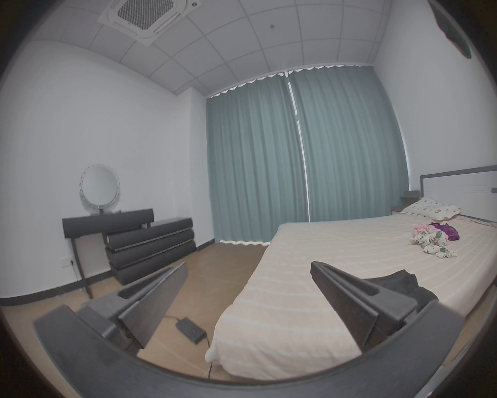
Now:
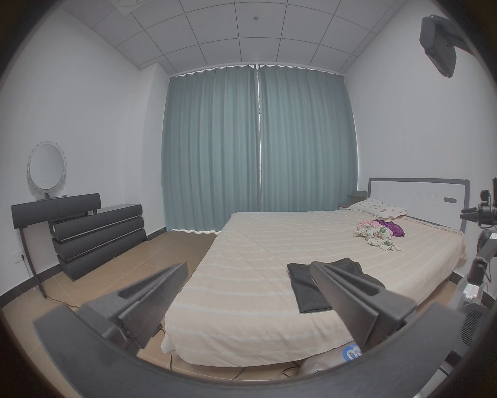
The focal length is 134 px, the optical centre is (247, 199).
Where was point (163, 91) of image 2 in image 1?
[201, 112]
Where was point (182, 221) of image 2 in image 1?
[230, 232]
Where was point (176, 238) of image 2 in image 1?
[224, 249]
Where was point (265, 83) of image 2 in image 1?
[298, 88]
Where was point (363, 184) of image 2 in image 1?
[415, 183]
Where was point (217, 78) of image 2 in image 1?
[250, 92]
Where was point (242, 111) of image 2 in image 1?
[280, 121]
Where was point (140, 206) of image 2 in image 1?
[190, 219]
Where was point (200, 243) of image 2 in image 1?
[249, 255]
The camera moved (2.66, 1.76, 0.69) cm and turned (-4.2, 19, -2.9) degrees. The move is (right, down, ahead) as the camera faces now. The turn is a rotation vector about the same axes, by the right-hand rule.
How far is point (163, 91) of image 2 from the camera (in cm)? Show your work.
Same point in image 1: (201, 112)
Lens distortion: too large to triangulate
Estimated depth ≈ 170.8 cm
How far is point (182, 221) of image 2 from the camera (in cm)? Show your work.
Same point in image 1: (230, 232)
Lens distortion: small
With the camera's turn undone = (230, 232) rotated by (4.2, -19, 2.9) degrees = (180, 222)
Shift in x = 180 - 182 = -2 px, too small to triangulate
Estimated depth ≈ 214.5 cm
